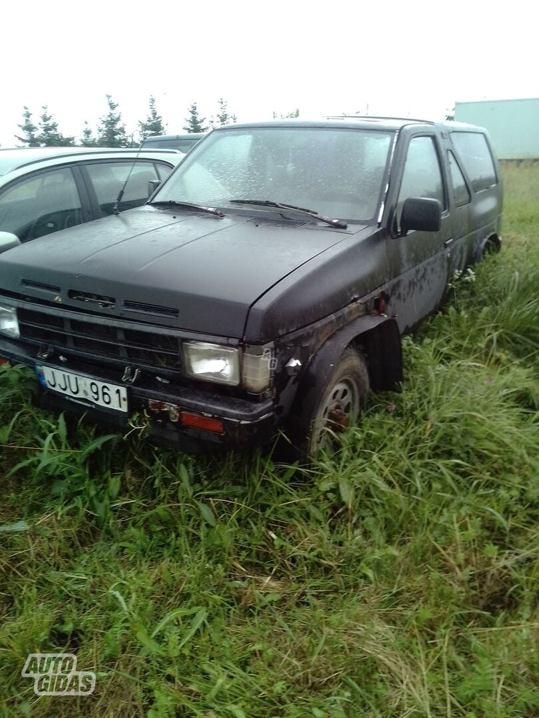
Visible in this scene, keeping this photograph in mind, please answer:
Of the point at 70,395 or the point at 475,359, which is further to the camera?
the point at 475,359

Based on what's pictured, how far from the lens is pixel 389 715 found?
1728mm

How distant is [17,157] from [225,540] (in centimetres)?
372

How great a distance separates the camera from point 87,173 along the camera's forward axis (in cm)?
458

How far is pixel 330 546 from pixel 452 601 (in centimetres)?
50

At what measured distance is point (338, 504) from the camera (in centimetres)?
251

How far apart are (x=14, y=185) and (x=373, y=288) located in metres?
2.78

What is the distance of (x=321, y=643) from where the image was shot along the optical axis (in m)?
1.89

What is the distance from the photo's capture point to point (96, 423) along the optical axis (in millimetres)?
2639

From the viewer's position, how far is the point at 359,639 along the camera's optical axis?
1926mm

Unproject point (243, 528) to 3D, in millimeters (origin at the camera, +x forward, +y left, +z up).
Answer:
(2432, 111, -735)

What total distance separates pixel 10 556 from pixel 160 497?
2.13 feet

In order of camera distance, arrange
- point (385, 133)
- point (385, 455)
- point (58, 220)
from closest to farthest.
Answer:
point (385, 455)
point (385, 133)
point (58, 220)

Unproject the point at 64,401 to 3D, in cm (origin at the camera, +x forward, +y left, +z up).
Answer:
(267, 97, -20)

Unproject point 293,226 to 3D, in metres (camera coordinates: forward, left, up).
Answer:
(2.92, -0.13, 0.69)

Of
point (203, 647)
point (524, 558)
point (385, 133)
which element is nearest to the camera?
point (203, 647)

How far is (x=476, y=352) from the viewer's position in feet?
12.7

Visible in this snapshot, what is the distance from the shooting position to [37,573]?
2.26m

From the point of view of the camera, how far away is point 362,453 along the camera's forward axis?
9.07 feet

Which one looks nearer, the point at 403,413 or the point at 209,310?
the point at 209,310

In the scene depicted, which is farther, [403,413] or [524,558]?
[403,413]

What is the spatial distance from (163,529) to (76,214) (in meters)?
2.94

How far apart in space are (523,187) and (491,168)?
891 cm
